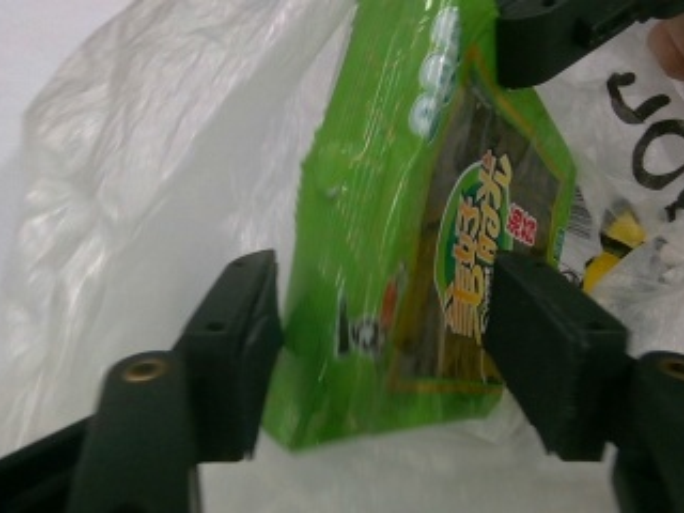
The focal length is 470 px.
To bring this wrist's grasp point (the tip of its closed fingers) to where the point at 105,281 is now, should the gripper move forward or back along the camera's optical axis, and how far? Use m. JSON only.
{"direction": "forward", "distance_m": 0.079}

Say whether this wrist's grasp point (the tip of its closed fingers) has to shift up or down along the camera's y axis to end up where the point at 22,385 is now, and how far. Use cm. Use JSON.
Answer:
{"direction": "down", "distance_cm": 4.0}

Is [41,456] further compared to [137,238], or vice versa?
[137,238]

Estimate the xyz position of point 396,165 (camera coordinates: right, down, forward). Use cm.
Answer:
(1.0, -1.7, 8.6)

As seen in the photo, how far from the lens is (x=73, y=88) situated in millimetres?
230

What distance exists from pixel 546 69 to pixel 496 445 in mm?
145

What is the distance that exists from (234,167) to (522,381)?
0.186m

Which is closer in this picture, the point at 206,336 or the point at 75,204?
the point at 206,336

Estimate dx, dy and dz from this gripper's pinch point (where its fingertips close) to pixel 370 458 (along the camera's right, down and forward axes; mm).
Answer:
(2, 72, 68)

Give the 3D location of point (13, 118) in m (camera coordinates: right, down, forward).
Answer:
(-0.155, -0.065, 0.217)

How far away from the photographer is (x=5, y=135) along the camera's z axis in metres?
0.212

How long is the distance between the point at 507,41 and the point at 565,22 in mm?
15

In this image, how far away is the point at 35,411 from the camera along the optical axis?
166mm

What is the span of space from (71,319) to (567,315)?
18.1cm

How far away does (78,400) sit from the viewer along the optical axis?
0.559 feet

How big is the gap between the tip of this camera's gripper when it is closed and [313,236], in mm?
30

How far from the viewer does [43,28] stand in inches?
9.58

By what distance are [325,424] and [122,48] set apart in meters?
0.241

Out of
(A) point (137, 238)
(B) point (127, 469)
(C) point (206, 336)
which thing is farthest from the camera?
(A) point (137, 238)

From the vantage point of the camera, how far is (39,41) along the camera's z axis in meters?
0.239

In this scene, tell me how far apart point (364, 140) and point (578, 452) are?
2.48 inches

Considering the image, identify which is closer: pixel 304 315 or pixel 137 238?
pixel 304 315

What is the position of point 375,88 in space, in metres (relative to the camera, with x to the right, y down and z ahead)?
(0.006, -0.032, 0.088)

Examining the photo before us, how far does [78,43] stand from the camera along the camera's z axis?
244 millimetres

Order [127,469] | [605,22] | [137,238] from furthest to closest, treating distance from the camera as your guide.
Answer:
[137,238] > [605,22] > [127,469]

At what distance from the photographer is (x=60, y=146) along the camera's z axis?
215 millimetres

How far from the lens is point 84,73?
235mm
